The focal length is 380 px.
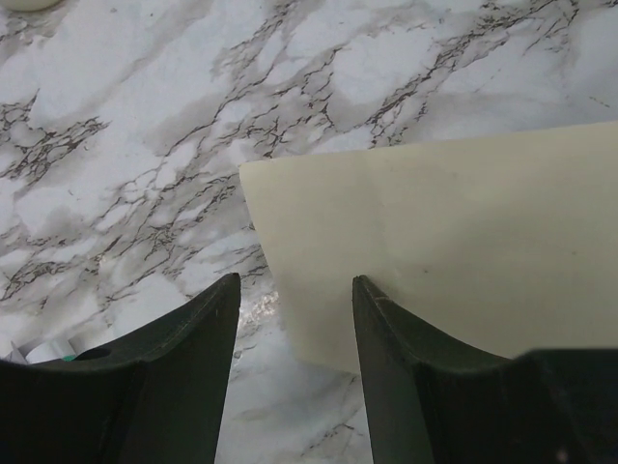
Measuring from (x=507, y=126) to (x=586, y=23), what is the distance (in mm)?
77

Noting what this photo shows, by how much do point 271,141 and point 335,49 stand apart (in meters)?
0.07

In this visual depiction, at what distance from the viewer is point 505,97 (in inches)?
8.32

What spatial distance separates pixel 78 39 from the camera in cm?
24.9

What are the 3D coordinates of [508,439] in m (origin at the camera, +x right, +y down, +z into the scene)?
(0.020, 0.021, 0.039)

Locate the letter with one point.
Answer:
(444, 242)

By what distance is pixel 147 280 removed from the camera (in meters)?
0.21

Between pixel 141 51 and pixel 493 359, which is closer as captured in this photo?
pixel 493 359

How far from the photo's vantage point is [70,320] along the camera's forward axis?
8.49 inches

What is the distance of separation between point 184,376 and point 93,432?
1.17 inches

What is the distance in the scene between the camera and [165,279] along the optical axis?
0.702 ft

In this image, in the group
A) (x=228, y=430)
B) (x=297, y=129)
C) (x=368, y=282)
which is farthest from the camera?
(x=297, y=129)

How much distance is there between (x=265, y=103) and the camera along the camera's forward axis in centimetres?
22.6

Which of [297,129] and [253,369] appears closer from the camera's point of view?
[253,369]

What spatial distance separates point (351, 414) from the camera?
19.1 centimetres

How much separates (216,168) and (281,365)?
117 mm

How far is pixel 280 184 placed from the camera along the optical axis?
6.20 inches

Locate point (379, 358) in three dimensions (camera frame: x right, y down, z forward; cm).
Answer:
(1.7, 2.9, 9.1)
